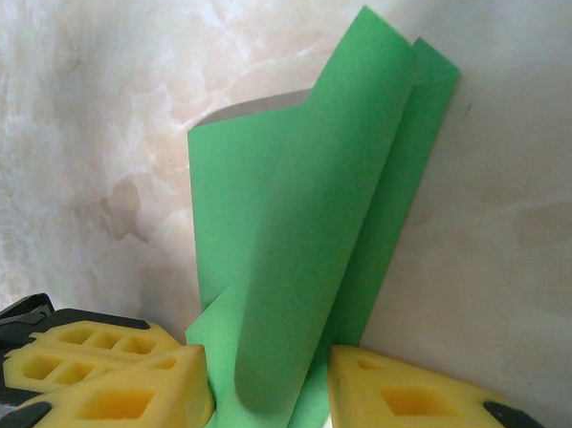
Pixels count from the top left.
Query: Describe the move, relative to the hand, that would put the fingertips at the paper at [304, 237]. (in mm) Leave out the unit. Positive means right and down and forward.
Result: [7, -37, -3]
